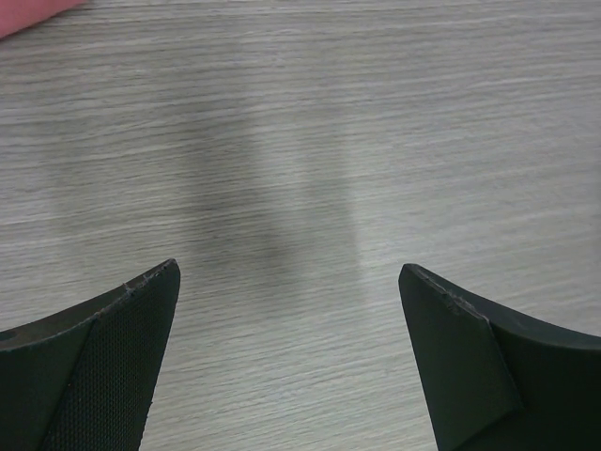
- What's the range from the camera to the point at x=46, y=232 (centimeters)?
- Around 17.6 centimeters.
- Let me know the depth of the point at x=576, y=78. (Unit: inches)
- Around 8.8 inches.
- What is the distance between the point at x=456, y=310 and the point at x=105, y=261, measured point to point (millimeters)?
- Around 163 millimeters.
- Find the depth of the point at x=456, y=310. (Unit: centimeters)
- Around 10.1 centimeters.
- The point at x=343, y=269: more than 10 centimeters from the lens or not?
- Yes.
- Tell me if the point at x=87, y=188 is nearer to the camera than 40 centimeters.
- Yes.
